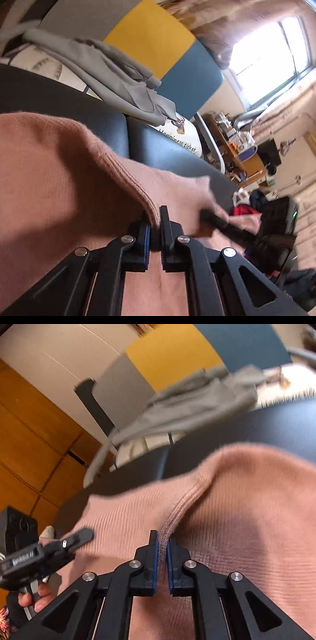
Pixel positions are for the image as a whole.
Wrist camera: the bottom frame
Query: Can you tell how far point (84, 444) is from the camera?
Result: That's 125.6 cm.
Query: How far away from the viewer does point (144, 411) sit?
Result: Point (144, 411) sits about 65.2 cm away.
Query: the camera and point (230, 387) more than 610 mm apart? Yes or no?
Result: No.
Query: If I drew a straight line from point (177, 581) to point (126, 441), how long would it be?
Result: That's roughly 72.5 cm.
